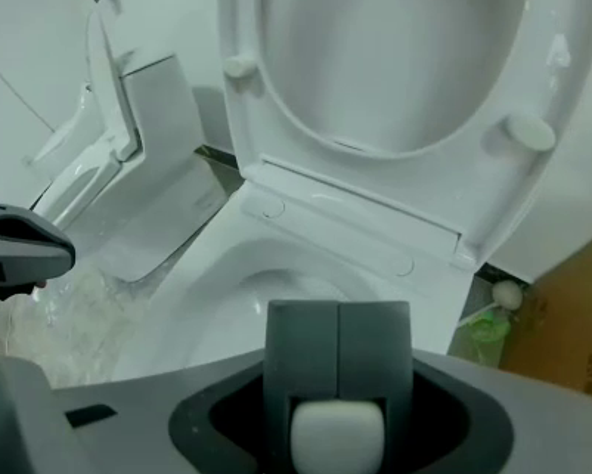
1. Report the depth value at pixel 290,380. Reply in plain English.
Its depth is about 0.063 meters.
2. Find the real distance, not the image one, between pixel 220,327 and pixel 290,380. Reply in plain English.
Estimated: 0.339 meters.
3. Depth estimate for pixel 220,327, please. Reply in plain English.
It's about 0.360 meters away.
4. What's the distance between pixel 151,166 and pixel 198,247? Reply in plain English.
roughly 0.493 meters
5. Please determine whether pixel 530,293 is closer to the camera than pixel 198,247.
no
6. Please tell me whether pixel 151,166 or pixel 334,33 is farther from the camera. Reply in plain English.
Pixel 151,166 is further.
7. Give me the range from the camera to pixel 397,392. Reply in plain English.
Looks like 0.056 meters.
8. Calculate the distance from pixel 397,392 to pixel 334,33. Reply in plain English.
Around 0.311 meters.
